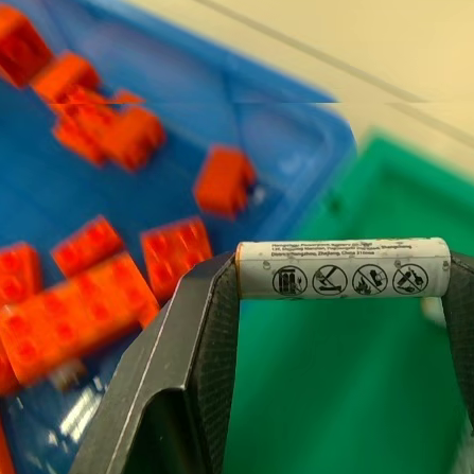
Question: Give me a length estimate for the silvery AA battery @ (378, 267).
Answer: 4.7 cm.

Question: 3 cm: is the silvery AA battery @ (378, 267) wider than that? (Y/N)
Answer: N.

Question: From this vantage point, how far off is the silvery AA battery @ (378, 267)?
Answer: 9.2 cm.

